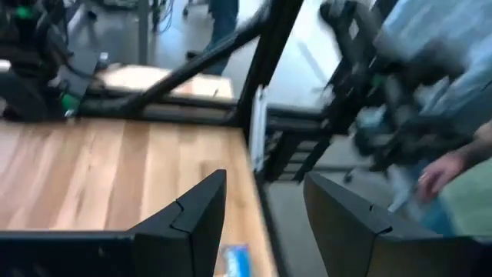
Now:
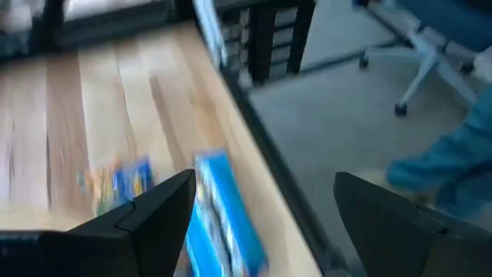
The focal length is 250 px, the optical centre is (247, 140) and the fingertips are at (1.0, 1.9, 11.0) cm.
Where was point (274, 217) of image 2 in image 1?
out of view
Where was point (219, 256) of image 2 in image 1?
out of view
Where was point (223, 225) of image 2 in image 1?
out of view
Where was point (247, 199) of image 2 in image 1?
out of view
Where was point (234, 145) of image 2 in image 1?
[254, 243]
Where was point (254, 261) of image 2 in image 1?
out of view
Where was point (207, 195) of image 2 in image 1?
out of view
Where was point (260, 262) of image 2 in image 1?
out of view
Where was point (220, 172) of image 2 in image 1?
[241, 263]
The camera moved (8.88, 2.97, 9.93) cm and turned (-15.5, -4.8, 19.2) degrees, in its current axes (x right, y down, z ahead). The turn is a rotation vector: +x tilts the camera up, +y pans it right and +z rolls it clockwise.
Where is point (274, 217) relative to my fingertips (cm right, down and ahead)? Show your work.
Match in image 1: out of view, so can't triangulate
Estimated depth: about 25.2 cm
Right of the camera = (x - centre x) * depth / focal length = (274 - 247) * 25.2 / 250 = 2.7 cm
Down from the camera = (y - centre y) * depth / focal length = (217 - 140) * 25.2 / 250 = 7.8 cm
Offset = (right, down, depth) - fingertips = (2.7, 7.8, 25.2) - (1.0, 1.9, 11.0) = (1.7, 5.9, 14.2) cm
Between the fingers? no
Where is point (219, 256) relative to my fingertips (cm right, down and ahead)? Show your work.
Match in image 1: out of view, so can't triangulate
Estimated depth: about 21.5 cm
Right of the camera = (x - centre x) * depth / focal length = (219 - 247) * 21.5 / 250 = -2.4 cm
Down from the camera = (y - centre y) * depth / focal length = (256 - 140) * 21.5 / 250 = 10.0 cm
Offset = (right, down, depth) - fingertips = (-2.4, 10.0, 21.5) - (1.0, 1.9, 11.0) = (-3.4, 8.1, 10.5) cm
Between the fingers? no
